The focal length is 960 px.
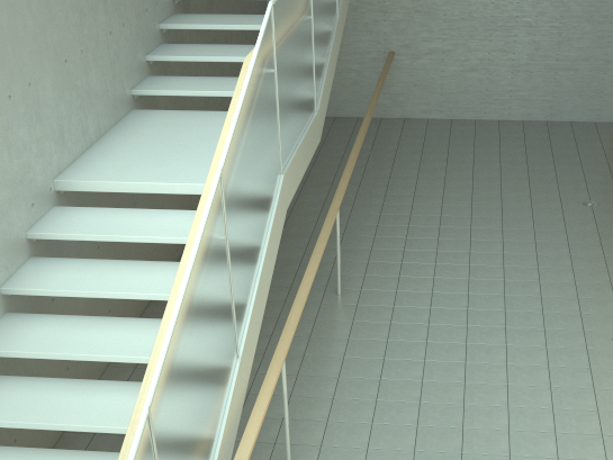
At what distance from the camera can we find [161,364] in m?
3.92

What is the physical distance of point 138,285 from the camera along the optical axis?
5.91 m

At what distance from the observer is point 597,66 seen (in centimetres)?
1342

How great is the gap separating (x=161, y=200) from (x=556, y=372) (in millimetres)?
3947

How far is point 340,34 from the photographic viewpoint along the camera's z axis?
9.18m

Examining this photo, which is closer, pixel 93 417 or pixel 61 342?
pixel 93 417

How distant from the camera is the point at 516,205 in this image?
10.7 m

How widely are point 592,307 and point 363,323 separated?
2009 millimetres

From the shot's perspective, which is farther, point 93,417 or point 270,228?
point 270,228

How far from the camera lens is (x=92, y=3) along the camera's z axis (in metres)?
7.63

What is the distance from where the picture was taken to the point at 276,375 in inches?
223

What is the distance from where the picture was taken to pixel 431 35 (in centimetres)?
1364

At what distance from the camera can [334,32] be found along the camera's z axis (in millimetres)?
8867

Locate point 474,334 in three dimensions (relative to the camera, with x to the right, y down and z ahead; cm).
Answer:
(139, 84, 793)

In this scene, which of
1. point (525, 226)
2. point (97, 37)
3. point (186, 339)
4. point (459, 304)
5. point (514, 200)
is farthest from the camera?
point (514, 200)

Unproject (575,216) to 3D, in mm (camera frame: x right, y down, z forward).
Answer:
(2844, -139, 10383)

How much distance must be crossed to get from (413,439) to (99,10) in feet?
12.8

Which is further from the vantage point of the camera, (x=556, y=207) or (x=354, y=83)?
(x=354, y=83)

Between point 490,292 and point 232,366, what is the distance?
4.08m

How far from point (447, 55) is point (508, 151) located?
1.84 metres

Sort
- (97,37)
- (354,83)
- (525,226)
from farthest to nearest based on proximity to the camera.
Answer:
(354,83) → (525,226) → (97,37)

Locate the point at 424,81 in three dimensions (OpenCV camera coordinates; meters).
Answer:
(1.61, -1.92, 13.86)

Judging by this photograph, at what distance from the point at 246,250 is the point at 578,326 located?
3.66 m
